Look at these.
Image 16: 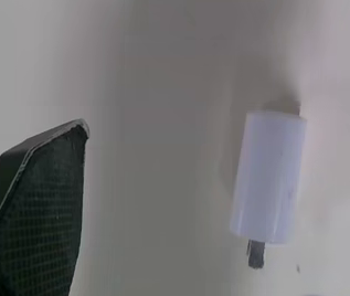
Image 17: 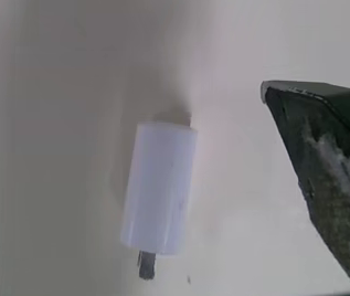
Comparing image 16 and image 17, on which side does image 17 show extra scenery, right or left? right
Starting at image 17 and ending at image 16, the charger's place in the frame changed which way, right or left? right
